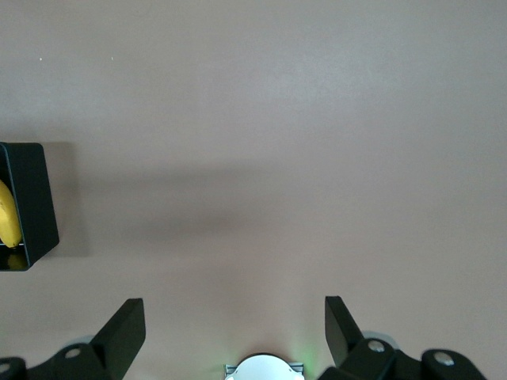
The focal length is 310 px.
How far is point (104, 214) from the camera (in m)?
0.650
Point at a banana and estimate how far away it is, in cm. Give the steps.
Position in the image: (9, 222)
Edges: (10, 192), (10, 247)
Size in the image = 247 − 192 = 55 px
True size ≈ 10.8 cm
Depth = focal length × true size / size in the image = 310 × 10.8 / 55 = 60.9 cm
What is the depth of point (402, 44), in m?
0.548
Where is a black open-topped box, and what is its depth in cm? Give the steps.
Position in the image: (24, 172)
Edges: (29, 142), (29, 267)
Size in the image = 267 − 142 = 125 px
True size ≈ 23.7 cm
Depth = focal length × true size / size in the image = 310 × 23.7 / 125 = 58.8 cm
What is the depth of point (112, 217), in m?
0.651
